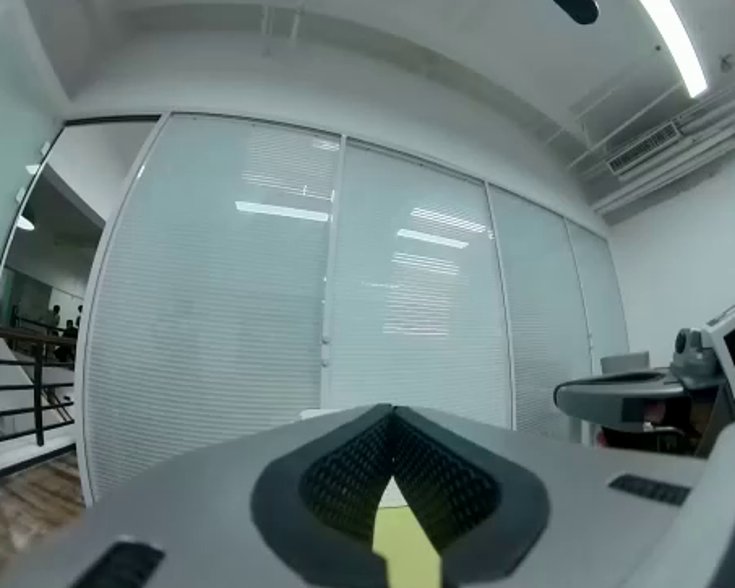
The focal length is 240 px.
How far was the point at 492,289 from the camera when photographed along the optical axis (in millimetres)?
1402

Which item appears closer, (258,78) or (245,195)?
(245,195)

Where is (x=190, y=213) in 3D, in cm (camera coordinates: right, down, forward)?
(-82.4, -36.6, 98.9)

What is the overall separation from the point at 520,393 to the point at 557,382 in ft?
1.437

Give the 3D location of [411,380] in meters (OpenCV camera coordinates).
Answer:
(0.204, 0.415, 1.114)

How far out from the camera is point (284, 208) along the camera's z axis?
1140 mm

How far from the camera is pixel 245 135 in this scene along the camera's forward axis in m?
1.154

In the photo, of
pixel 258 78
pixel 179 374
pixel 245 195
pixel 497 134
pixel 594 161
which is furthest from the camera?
pixel 594 161

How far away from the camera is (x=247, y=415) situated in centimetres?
88.7

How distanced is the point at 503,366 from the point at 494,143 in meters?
1.937

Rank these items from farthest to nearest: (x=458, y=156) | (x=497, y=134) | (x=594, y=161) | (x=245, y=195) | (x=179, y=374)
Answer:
(x=594, y=161), (x=497, y=134), (x=458, y=156), (x=245, y=195), (x=179, y=374)

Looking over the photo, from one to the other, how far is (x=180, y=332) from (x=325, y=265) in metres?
0.684

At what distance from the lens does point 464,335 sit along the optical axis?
1262mm

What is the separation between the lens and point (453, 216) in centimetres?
145.1

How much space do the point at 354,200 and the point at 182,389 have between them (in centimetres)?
118.6

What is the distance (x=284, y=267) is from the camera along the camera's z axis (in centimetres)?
107.9

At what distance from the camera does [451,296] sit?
130.1 cm

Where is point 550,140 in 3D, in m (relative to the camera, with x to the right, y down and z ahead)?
(2.126, -1.836, 2.135)

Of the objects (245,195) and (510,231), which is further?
(510,231)

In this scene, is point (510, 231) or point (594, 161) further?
point (594, 161)

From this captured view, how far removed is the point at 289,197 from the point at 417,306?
84.7 centimetres

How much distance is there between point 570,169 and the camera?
2319mm

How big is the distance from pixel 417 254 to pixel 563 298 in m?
1.382
